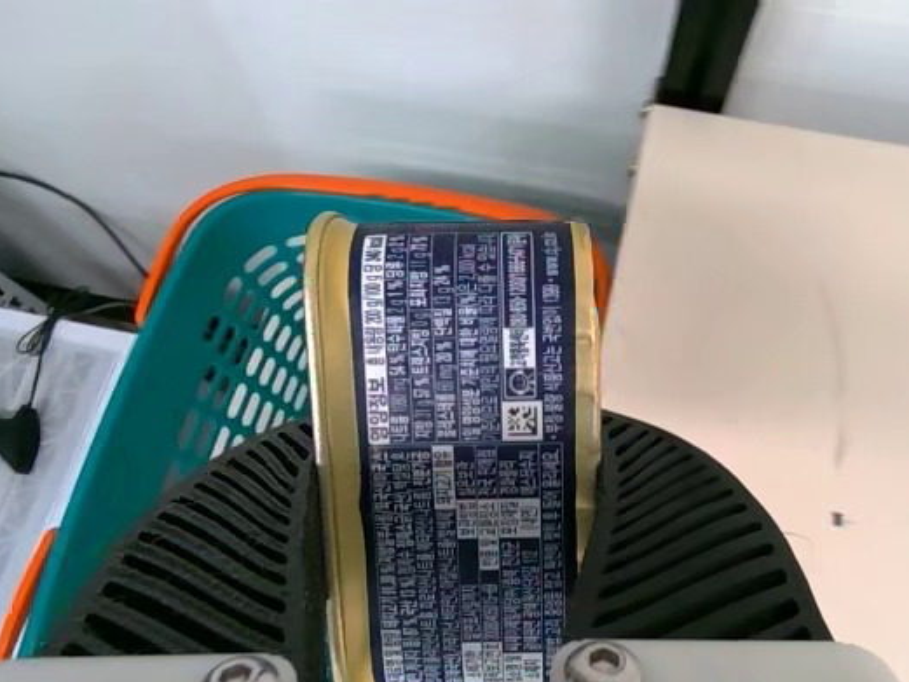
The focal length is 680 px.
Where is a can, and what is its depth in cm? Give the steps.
Location: (454, 332)
Endpoints: (317, 463), (599, 442)
Size in the image = √((599 - 317)² + (463 - 442)²) = 283 px
True size ≈ 4.7 cm
Distance from the camera = focal length · true size / size in the image = 680 · 4.7 / 283 = 11.3 cm
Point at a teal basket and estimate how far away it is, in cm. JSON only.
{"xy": [213, 374], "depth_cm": 47.2}
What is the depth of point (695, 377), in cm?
35.5
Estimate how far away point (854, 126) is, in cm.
44.9
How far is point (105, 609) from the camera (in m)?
0.081
